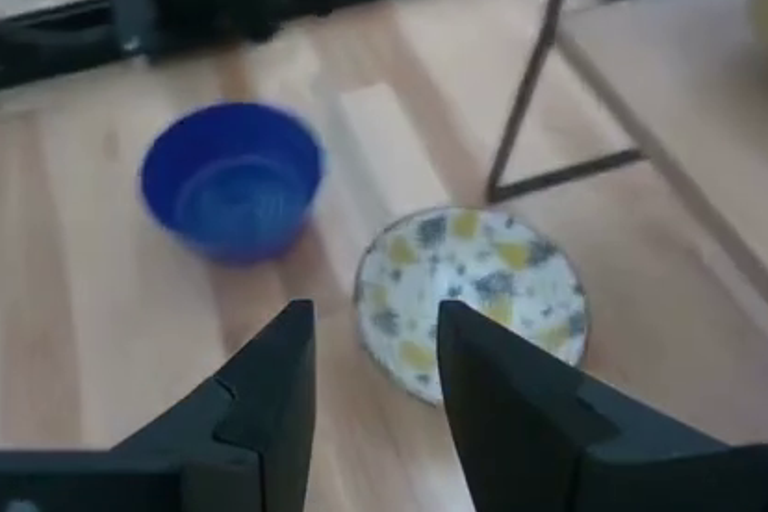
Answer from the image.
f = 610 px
Estimate the distance from the camera to the patterned bowl at column 451, row 253. Measure in inches. Round it. Digits only.
14
How broad is the blue mini bowl at column 232, row 160? Measure in inches. Round it. Digits only.
4
For the log: distance between the blue mini bowl at column 232, row 160 and the patterned bowl at column 451, row 253? Measure in inches. Round it. Digits only.
7
Can you tell how far the blue mini bowl at column 232, row 160 is from the camera? Measure in inches. Round it. Digits only.
17
